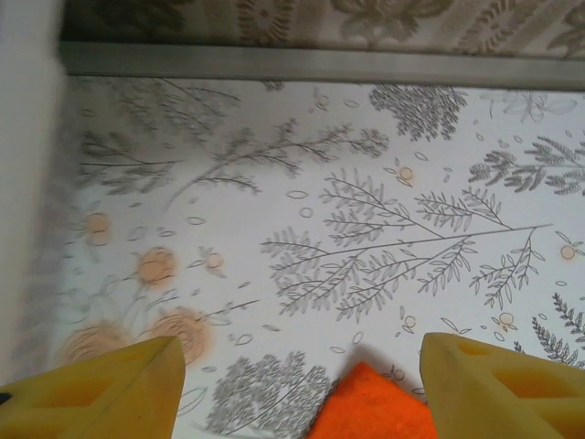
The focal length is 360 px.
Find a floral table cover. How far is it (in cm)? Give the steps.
Position in the image: (295, 228)
Endpoints: (317, 411), (327, 83)
Span in the image = sqrt((327 - 317)^2 + (411 - 83)^2) = 328 px
Physical span: about 18.1 cm
Depth = focal length * physical span / span in the image = 360 * 18.1 / 328 = 19.9 cm
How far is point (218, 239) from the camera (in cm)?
19.0
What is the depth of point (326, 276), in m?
0.193
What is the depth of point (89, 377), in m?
0.070
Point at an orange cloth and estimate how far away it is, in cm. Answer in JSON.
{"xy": [368, 407], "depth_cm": 18.0}
